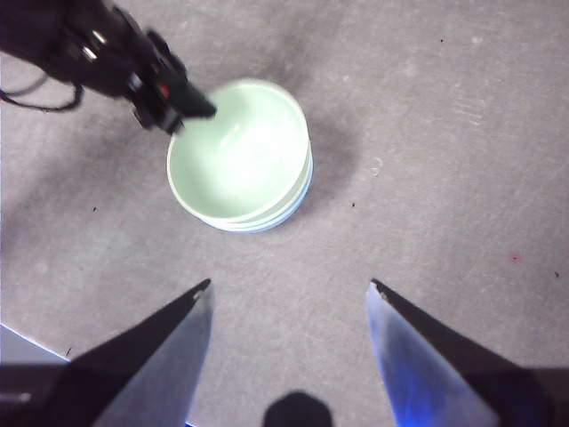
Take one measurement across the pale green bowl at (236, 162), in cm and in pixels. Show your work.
Physical size ~ 14.2 cm
Edge pixels: (188, 211), (293, 98)
Size in pixels = sqrt((293 - 188)**2 + (211 - 98)**2) = 154 px
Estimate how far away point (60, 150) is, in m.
0.512
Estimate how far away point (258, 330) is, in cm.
39.0
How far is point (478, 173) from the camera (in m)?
0.415
